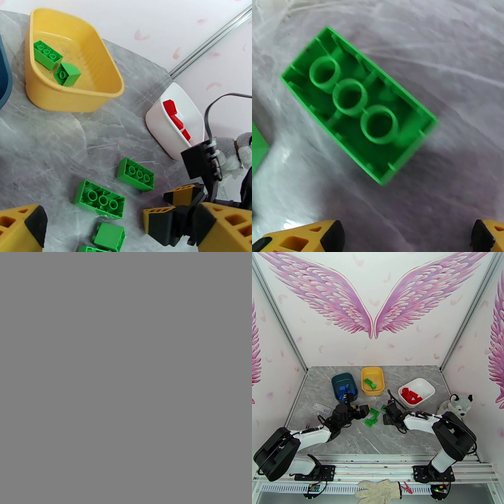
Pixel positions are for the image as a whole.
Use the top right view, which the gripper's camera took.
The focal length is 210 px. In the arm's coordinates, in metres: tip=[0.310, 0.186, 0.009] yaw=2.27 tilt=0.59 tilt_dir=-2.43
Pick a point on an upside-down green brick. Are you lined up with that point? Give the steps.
Upside-down green brick: at (358, 105)
Where the gripper would land: (410, 229)
Error right in the picture ≈ -0.020 m
Error up in the picture ≈ 0.056 m
Picture right, in the arm's axes = (cos(yaw), sin(yaw)) = (cos(2.27), sin(2.27)) = (-0.644, 0.765)
Picture up, in the arm's axes = (-sin(yaw), cos(yaw)) = (-0.765, -0.644)
Move = error right × picture right + error up × picture up = -0.020 × (-0.644, 0.765) + 0.056 × (-0.765, -0.644) = (-0.030, -0.051) m
New position = tip + move = (0.310, 0.186) + (-0.030, -0.051) = (0.280, 0.135) m
Length of the move = √((-0.030)² + (-0.051)²) = 0.059 m
Lined up (within 0.02 m)? 0.059 ≥ 0.02, so no
